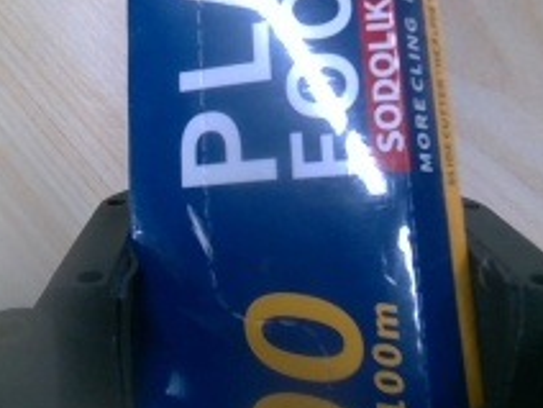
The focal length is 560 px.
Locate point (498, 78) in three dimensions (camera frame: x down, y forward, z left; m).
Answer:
(-0.030, 0.133, -0.053)

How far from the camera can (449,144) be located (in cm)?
7.9

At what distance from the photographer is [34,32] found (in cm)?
14.2

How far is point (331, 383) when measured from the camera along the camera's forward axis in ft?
0.239

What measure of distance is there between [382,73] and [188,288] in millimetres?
40

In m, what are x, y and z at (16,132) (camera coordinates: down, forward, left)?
(-0.018, 0.138, 0.065)

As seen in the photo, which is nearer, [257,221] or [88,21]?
[257,221]

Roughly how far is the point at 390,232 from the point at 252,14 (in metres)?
0.038

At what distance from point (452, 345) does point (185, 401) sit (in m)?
0.036

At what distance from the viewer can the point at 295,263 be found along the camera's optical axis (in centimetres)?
7.5

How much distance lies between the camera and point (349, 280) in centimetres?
7.4

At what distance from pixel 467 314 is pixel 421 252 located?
11 millimetres

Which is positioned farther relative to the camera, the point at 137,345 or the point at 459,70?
the point at 459,70

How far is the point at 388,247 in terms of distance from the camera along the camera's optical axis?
0.244ft

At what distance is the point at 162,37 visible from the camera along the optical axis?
0.083 metres

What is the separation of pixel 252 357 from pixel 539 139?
3.62 inches

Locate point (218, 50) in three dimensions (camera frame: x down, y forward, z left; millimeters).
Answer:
(-23, 82, 8)

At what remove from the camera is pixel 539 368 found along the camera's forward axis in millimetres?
72

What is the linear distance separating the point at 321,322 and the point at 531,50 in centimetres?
9.6

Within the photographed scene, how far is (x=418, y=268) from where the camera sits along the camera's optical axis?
0.074 metres

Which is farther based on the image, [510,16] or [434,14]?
[510,16]
